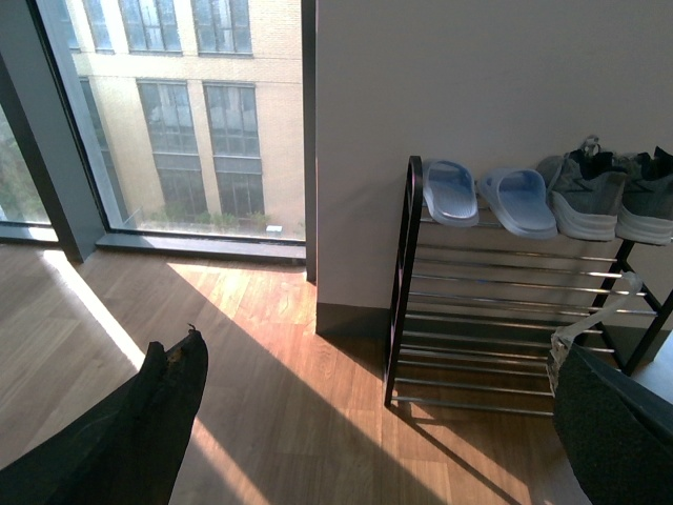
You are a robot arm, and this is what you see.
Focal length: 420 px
<question>What's the camera depth reading for the spot at column 167, row 51, in cm?</question>
<answer>123</answer>
<question>Does the spot at column 88, row 140 lie beyond 71 centimeters of the camera? Answer yes or no.</question>
<answer>Yes</answer>
<question>camera to the spot at column 237, row 161 distance pls
Give it in cm.</question>
<answer>140</answer>
<question>What distance separates the spot at column 614, row 144 from the camera, in cm?</question>
<answer>74</answer>
<question>I'd like the distance from the camera to the spot at column 60, row 227. Give it in cm.</question>
<answer>143</answer>
<question>What's the length of the vector from the spot at column 167, row 51 to the spot at column 614, row 144, in cm?</question>
<answer>118</answer>
<question>What's the camera depth reading for the spot at column 79, row 285, in cm?</question>
<answer>133</answer>
<question>Are the camera and the spot at column 460, row 376 separated by more than 200 centimeters? Answer yes or no.</question>
<answer>No</answer>
